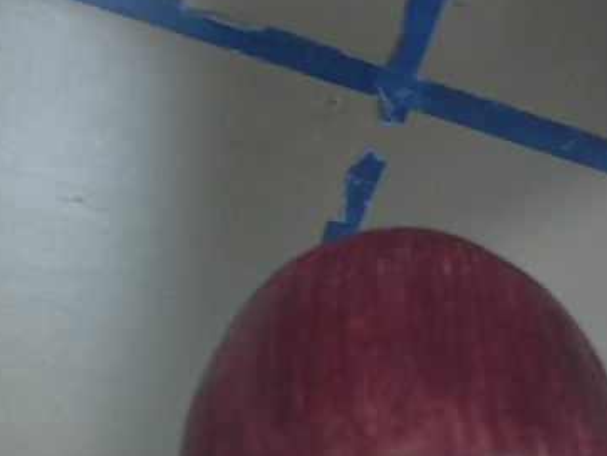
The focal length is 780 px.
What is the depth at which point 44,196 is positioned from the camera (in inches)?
9.39

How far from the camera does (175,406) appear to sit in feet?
0.91

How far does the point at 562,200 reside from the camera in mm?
235

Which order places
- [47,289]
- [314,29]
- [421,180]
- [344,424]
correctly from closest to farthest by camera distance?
[344,424]
[314,29]
[421,180]
[47,289]

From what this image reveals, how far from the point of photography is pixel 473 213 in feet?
0.78

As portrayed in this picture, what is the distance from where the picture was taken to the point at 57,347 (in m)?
0.27

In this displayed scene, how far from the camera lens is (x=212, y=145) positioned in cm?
22.9

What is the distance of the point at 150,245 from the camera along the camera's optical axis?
24.6cm

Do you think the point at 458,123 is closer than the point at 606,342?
Yes

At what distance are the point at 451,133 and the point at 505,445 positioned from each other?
13.7 centimetres

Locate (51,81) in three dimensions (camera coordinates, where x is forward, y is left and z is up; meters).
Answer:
(0.221, 0.071, 0.041)

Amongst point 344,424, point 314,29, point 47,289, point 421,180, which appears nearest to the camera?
point 344,424

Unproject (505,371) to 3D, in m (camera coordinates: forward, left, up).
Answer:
(0.111, -0.029, -0.021)

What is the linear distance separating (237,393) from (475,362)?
0.04 meters

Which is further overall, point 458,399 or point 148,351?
point 148,351

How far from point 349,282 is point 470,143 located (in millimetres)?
116

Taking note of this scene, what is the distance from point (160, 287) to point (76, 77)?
7.2 cm

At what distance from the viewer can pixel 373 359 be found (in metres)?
0.11

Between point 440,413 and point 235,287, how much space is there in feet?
0.51

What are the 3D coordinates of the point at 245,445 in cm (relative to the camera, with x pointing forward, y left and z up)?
(11.0, 0.8, -3.0)

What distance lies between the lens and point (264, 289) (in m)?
0.14
